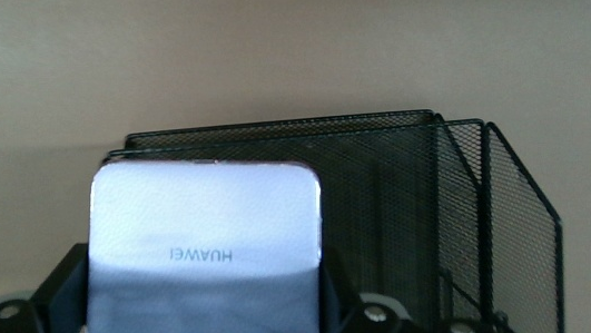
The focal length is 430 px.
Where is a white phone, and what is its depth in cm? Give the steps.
Position in the image: (206, 247)
Endpoints: (89, 265), (318, 265)
Size in the image = 318 − 89 = 229 px
Physical size ≈ 7.5 cm
Depth = focal length × physical size ÷ size in the image = 430 × 7.5 ÷ 229 = 14.1 cm
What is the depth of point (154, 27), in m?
0.321
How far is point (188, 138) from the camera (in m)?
0.325
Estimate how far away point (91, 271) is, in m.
0.140
